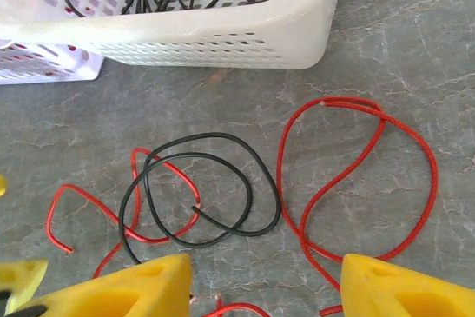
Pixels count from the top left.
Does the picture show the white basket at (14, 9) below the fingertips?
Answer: No.
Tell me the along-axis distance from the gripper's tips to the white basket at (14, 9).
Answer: 19.8 centimeters.
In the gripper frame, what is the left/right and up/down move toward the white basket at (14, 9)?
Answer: Left 18.6 centimeters, up 5.3 centimeters.
